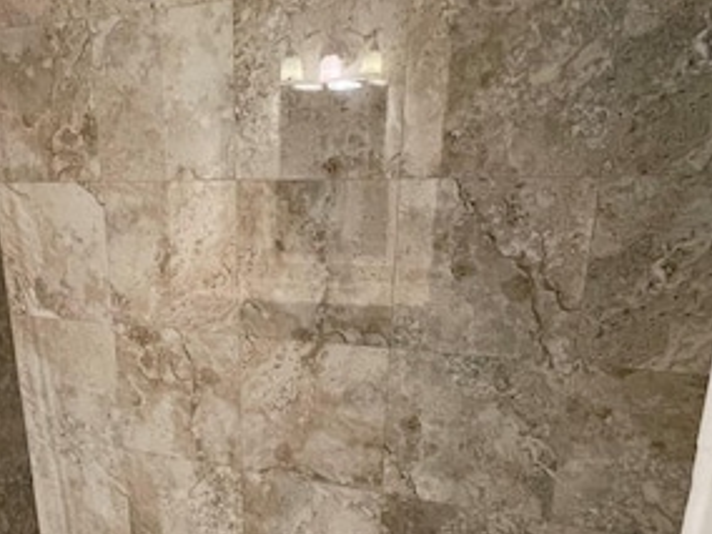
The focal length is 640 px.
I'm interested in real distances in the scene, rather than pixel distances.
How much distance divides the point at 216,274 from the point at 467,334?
0.45 meters

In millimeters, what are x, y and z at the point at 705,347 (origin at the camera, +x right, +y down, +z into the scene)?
(487, 131, 1037)

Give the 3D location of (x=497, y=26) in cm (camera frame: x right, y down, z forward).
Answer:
(18, -33, 104)

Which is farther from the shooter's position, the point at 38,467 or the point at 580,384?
the point at 38,467

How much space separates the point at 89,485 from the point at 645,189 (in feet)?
3.90

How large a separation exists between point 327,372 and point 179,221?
390 mm

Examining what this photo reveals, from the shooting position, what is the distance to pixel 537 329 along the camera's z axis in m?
1.08

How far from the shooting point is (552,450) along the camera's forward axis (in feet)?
3.59

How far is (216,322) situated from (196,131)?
1.12 feet

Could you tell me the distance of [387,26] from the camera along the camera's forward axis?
1.07 meters

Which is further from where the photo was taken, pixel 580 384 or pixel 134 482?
pixel 134 482

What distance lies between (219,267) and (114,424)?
437mm

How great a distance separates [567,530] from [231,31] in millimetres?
1002

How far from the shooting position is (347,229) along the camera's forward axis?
3.66ft

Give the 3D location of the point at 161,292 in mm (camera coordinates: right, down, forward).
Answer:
(-384, 52, 1204)

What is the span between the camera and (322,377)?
1159 mm

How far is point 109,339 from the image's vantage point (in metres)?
1.24

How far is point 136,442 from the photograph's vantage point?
4.15 feet

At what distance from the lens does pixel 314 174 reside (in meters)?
1.11

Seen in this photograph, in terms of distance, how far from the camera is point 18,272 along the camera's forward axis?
4.16ft

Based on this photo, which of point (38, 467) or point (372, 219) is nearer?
point (372, 219)
